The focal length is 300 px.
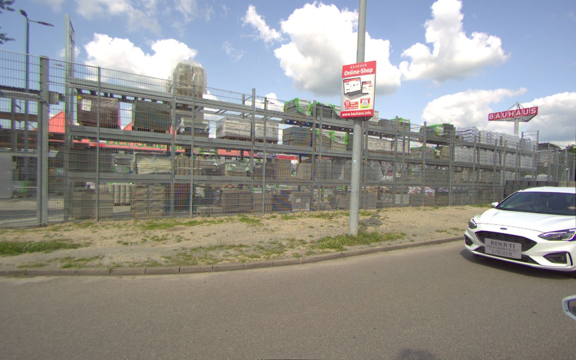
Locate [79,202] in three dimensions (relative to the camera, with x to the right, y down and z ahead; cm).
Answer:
(-604, 55, 846)

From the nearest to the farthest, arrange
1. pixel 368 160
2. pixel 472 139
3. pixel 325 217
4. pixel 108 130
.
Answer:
pixel 108 130 < pixel 325 217 < pixel 368 160 < pixel 472 139

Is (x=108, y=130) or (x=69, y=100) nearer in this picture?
(x=69, y=100)

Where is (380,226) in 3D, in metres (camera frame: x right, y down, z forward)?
(2.72, 1.27, 8.94)

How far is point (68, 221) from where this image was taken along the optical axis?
7716 millimetres

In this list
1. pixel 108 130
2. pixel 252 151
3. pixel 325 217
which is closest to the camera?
pixel 108 130

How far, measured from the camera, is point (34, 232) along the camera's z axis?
21.2 ft

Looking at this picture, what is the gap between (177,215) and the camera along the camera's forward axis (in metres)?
9.22

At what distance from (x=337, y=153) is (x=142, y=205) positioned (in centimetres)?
790

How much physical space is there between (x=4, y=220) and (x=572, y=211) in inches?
482

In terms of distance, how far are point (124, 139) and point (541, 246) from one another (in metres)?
11.2

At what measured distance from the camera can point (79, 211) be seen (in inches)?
333

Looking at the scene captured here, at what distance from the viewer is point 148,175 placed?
9.16 meters

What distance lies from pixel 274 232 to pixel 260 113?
495cm

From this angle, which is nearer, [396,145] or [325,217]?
[325,217]

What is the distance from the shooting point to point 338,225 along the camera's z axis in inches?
340

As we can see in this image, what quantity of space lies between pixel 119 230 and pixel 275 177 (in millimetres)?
5684

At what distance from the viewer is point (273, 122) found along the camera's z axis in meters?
11.4

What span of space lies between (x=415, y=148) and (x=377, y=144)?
3451 millimetres

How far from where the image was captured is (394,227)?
8.66 m

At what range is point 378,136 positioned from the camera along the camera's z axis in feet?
52.1

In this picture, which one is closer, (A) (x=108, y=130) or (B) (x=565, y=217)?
(B) (x=565, y=217)

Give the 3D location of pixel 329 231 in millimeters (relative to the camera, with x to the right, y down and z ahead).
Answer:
(1041, 1242, 7797)
